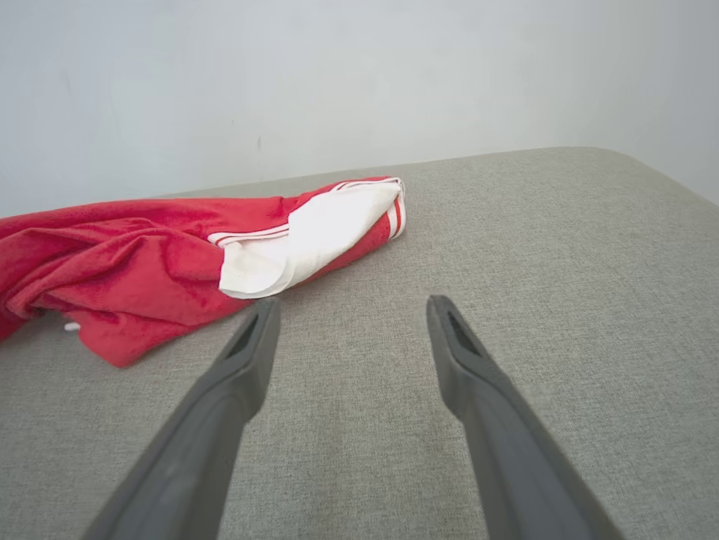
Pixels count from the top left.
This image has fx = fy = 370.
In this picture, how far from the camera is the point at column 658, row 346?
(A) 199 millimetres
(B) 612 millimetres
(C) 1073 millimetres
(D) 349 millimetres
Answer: (A) 199 millimetres
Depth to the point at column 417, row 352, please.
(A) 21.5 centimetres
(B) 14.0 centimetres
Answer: (A) 21.5 centimetres
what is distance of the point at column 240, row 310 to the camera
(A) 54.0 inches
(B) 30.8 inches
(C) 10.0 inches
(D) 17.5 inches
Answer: (C) 10.0 inches
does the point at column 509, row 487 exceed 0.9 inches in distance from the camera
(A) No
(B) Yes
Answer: (B) Yes
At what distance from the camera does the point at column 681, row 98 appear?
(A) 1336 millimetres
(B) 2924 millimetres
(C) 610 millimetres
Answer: (C) 610 millimetres
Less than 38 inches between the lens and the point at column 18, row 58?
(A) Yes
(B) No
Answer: (A) Yes
